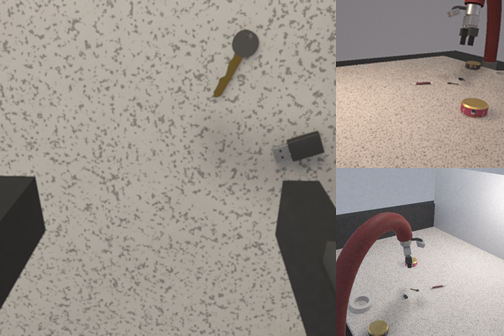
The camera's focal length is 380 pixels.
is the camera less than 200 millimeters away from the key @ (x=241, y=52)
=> no
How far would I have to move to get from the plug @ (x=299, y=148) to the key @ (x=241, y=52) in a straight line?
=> Straight line: 81 millimeters.
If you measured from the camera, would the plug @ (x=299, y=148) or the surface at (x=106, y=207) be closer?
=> The plug @ (x=299, y=148) is closer to the camera.
